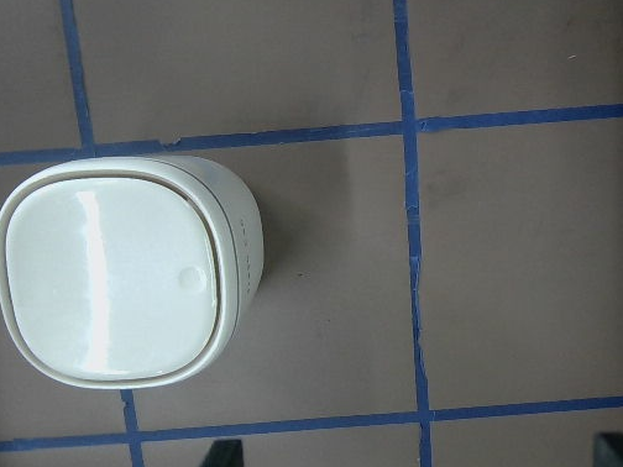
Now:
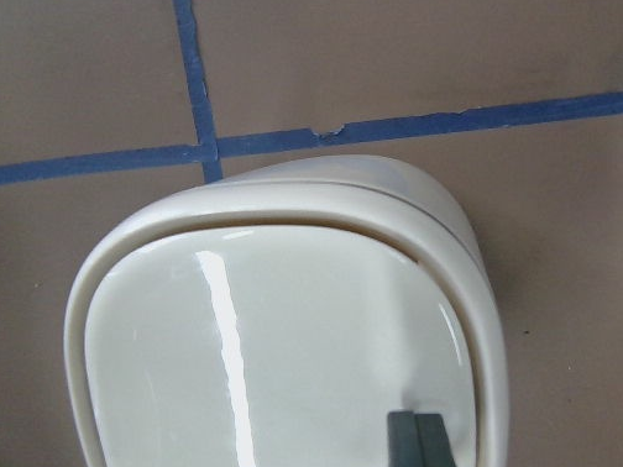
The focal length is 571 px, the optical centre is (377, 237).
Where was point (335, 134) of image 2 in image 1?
[174, 144]
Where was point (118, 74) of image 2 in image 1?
[27, 99]
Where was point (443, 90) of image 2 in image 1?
[242, 119]
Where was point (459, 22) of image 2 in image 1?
[251, 79]
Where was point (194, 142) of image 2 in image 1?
[79, 146]
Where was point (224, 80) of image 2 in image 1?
[100, 107]
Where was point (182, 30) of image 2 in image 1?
[73, 73]
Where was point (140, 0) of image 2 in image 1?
[45, 53]
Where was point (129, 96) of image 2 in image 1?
[34, 114]
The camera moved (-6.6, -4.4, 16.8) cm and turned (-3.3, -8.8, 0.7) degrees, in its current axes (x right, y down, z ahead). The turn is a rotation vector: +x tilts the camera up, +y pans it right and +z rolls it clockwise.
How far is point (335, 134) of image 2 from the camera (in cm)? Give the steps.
In image 1: (174, 144)
Lens distortion: small
Without the rotation = (174, 144) rotated by (3.3, 8.8, -0.7) degrees = (266, 116)
Disparity in x = 266 - 335 = -69 px
Pixels from centre = 266 - 377 = -111 px
Depth = (focal length * move right - pixels from centre * move ahead) / disparity = (571 * (-6.6) - (-111) * 16.8) / (-69) = (-3768.6 - (-1864.8)) / (-69) = -1903.8 / (-69) = 27.6 cm
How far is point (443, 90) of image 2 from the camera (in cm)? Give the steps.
In image 1: (242, 119)
Lens distortion: small
Without the rotation = (242, 119) rotated by (3.3, 8.8, -0.7) degrees = (329, 89)
Disparity in x = 329 - 443 = -114 px
Pixels from centre = 329 - 377 = -48 px
Depth = (focal length * move right - pixels from centre * move ahead) / disparity = (571 * (-6.6) - (-48) * 16.8) / (-114) = (-3768.6 - (-806.4)) / (-114) = -2962.2 / (-114) = 26.0 cm
